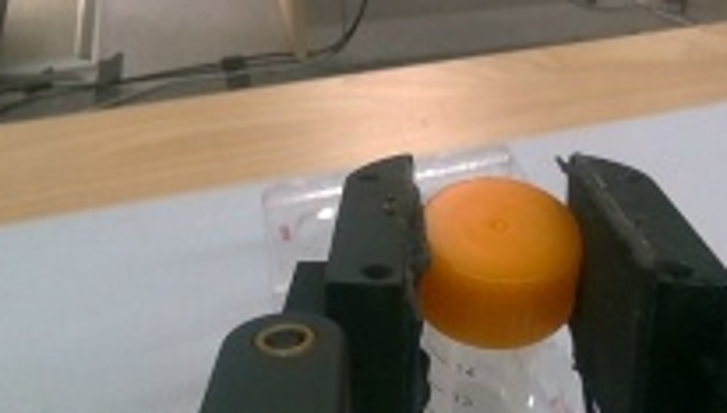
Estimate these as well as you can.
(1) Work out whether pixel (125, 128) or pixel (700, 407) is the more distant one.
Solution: Pixel (125, 128)
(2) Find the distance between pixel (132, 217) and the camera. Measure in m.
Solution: 0.324 meters
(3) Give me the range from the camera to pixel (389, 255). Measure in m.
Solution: 0.081 meters
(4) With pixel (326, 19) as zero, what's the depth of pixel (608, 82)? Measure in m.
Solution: -1.305 meters
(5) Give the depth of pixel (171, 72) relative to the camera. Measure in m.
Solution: 1.642 meters
